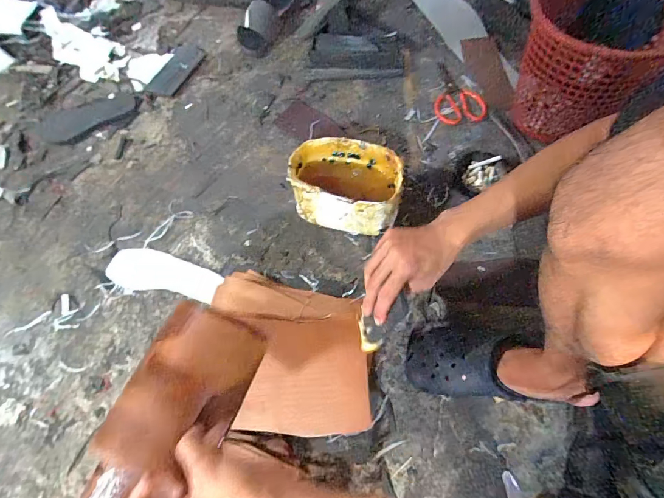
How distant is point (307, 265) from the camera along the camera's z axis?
0.676 meters

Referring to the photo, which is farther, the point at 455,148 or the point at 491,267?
the point at 455,148

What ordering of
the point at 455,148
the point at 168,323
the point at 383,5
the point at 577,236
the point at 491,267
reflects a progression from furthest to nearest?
the point at 383,5
the point at 455,148
the point at 491,267
the point at 168,323
the point at 577,236

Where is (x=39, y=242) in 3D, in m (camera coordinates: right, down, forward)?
(-0.606, -0.014, 0.728)

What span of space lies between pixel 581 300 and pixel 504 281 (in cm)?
37.8

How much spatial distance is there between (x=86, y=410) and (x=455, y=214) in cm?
66.4

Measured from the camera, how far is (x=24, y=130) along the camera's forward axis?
0.859 m

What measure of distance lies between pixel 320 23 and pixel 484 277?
0.757 m

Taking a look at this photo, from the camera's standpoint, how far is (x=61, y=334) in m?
0.634

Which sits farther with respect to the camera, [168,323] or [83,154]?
[83,154]

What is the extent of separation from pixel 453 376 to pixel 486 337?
3.60 inches

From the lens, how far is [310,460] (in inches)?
20.83

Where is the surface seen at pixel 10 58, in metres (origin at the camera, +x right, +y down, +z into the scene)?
(-0.920, -0.544, 1.007)

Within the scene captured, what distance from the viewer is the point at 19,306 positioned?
0.660 metres

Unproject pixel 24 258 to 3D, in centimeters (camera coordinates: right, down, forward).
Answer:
(-62.2, 2.0, 71.1)

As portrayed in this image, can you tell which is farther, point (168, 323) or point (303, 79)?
point (303, 79)

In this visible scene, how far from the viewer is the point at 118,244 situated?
0.712 m

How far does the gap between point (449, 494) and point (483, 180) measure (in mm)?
552

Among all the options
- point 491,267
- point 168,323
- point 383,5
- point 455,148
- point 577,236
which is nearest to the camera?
point 577,236

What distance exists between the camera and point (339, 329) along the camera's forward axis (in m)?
0.549

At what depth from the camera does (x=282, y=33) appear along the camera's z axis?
3.047 feet

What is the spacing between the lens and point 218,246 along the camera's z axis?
27.65 inches

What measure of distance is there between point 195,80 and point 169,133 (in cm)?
17.0
